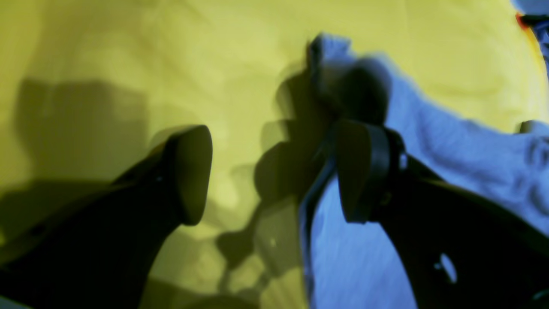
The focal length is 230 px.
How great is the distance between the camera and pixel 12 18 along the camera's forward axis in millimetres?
96

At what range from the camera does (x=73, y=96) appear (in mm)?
101

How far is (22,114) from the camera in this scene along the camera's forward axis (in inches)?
3.64

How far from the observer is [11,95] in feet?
0.301
